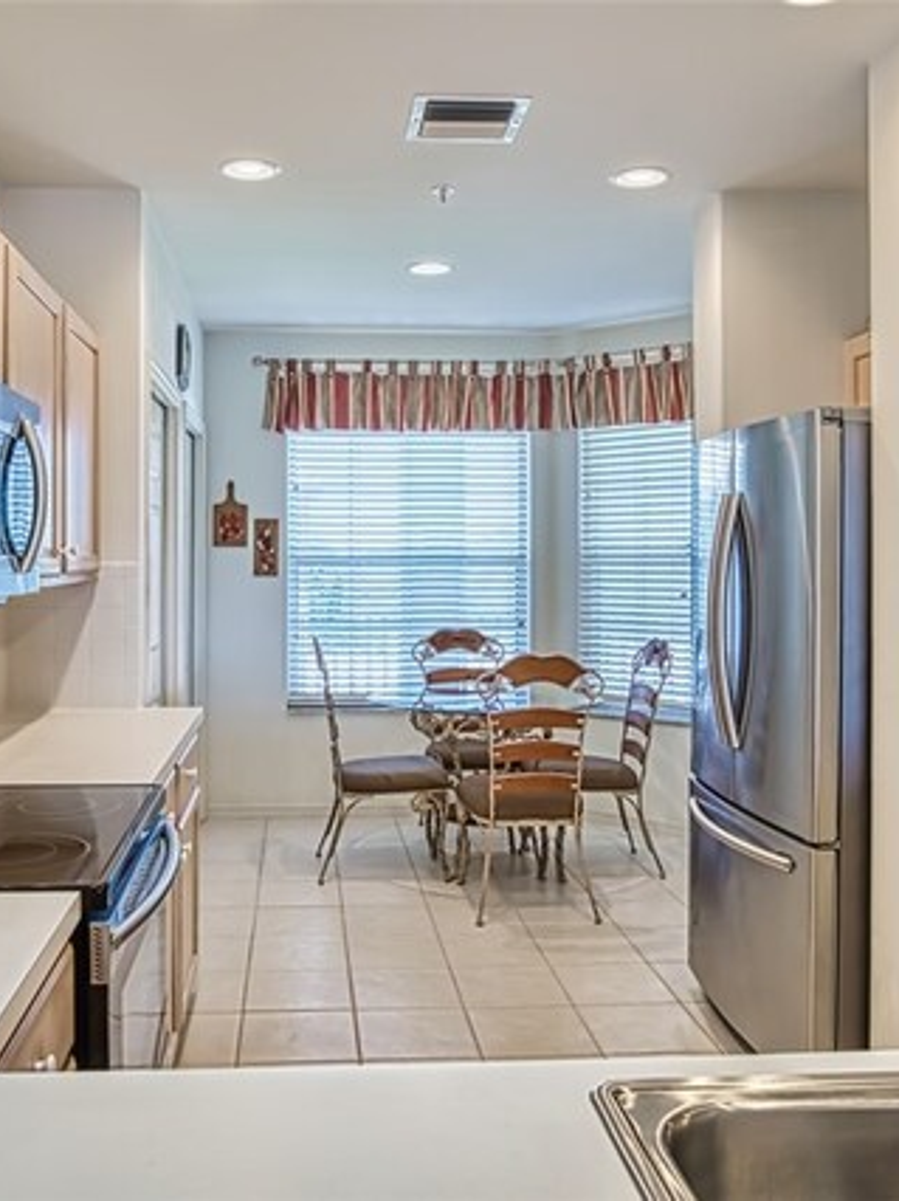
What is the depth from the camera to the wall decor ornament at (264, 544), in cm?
623.4
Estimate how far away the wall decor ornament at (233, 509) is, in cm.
619.1
